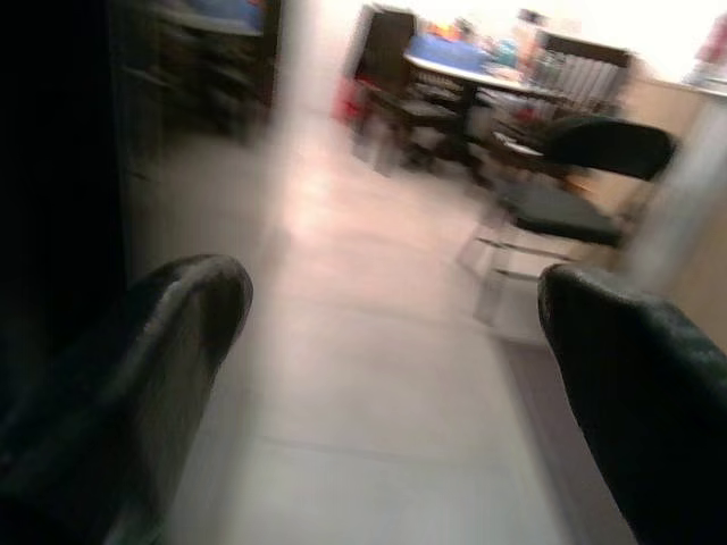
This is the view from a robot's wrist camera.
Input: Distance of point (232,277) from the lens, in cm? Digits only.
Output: 9.6
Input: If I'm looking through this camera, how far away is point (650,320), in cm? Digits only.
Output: 6.9
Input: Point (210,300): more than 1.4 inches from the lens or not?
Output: yep
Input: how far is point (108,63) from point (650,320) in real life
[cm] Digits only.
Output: 20.1
